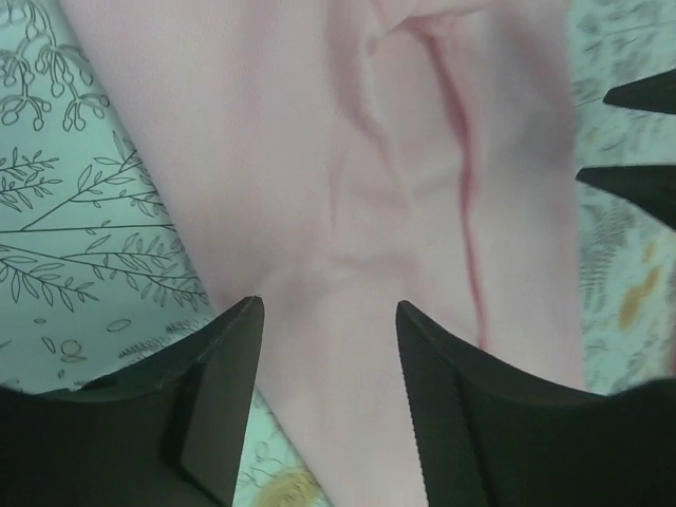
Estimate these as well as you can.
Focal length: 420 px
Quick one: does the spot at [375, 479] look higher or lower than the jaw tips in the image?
lower
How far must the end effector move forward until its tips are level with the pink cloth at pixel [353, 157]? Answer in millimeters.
69
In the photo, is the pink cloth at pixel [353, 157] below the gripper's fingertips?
no
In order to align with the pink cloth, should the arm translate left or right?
right
